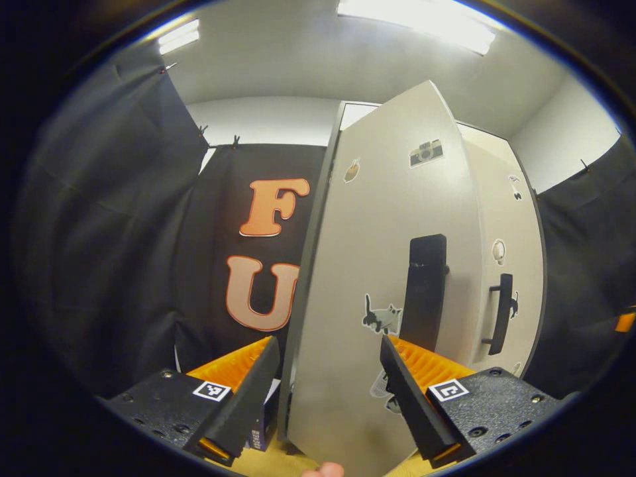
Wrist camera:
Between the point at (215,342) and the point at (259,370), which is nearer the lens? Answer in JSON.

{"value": "point at (259,370)"}

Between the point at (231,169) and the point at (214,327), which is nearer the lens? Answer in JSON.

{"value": "point at (214,327)"}

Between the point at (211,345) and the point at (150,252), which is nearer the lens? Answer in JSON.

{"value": "point at (150,252)"}

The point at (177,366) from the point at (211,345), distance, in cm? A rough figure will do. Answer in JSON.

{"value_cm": 23}

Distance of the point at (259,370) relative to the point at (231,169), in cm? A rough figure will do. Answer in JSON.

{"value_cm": 109}

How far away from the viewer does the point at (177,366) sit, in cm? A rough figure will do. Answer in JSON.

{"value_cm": 61}

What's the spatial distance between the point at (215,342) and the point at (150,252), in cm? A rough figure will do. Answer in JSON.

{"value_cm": 52}

